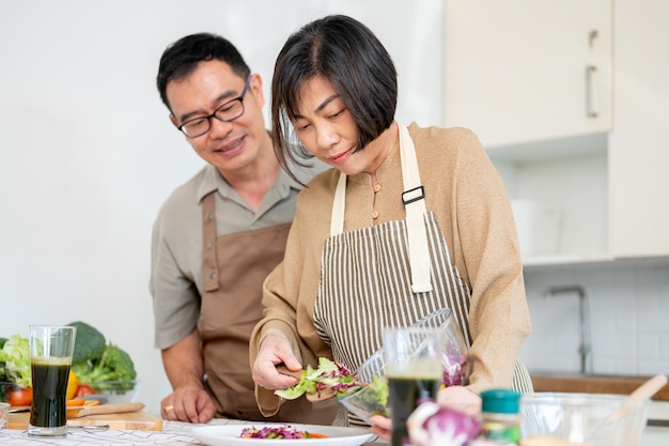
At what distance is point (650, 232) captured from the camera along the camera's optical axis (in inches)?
118

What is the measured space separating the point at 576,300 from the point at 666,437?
93cm

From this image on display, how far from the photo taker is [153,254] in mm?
2254

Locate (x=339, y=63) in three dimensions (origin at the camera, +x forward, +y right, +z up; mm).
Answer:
(1438, 8, 275)

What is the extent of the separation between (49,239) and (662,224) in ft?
6.79

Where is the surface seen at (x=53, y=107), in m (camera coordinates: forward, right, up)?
(2.45, -0.83, 0.34)

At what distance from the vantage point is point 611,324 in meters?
3.39

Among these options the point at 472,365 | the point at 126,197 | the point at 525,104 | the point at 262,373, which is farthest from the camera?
the point at 525,104

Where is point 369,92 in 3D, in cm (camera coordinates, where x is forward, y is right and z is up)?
(144, 6, 23)

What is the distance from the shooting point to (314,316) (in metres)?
1.60

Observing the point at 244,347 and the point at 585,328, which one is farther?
the point at 585,328

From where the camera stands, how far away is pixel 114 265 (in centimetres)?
260

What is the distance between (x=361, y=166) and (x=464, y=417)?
84 cm

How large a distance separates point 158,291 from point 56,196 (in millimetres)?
525

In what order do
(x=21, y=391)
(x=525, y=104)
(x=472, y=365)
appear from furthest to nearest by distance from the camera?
(x=525, y=104) > (x=21, y=391) > (x=472, y=365)

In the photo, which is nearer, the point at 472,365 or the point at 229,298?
the point at 472,365

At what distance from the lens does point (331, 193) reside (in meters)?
1.68

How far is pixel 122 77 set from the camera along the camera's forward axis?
2.64 m

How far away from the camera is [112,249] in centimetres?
259

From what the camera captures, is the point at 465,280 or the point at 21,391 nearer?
the point at 465,280

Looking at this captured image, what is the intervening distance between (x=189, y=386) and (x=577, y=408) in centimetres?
130

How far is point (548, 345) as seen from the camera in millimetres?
3564

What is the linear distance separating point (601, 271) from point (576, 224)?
226 mm
